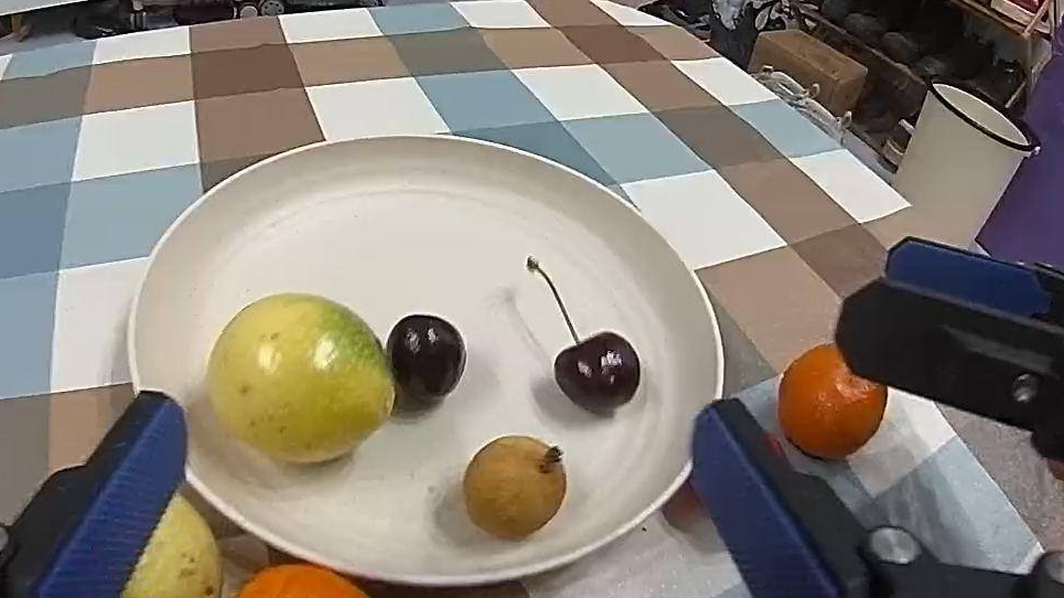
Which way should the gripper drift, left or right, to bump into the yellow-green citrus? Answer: left
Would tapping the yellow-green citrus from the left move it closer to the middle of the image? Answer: yes
